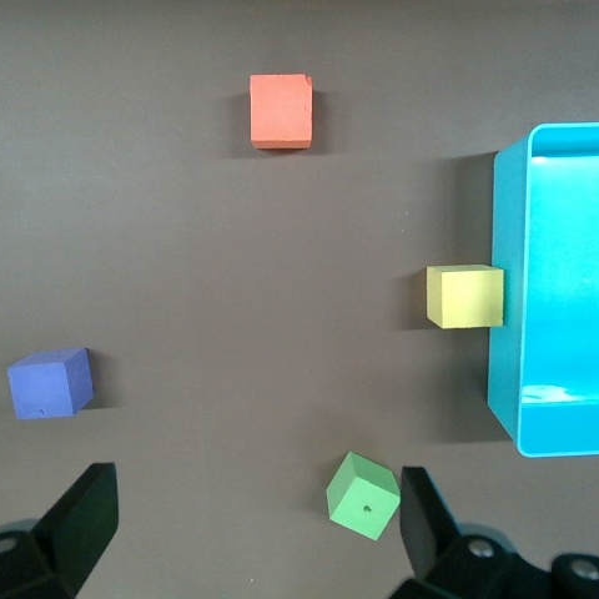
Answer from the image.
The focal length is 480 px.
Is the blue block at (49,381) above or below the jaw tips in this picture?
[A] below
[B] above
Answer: B
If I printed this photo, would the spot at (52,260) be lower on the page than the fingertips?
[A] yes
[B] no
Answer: B
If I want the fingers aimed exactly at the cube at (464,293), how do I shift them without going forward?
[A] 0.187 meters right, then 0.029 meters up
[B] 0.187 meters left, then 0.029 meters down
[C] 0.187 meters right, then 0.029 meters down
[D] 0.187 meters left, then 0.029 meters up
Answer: A
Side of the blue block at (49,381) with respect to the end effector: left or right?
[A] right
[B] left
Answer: B
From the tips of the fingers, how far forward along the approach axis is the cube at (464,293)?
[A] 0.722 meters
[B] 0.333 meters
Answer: B
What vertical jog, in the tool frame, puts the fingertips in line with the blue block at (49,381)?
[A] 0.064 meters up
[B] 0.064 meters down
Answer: B
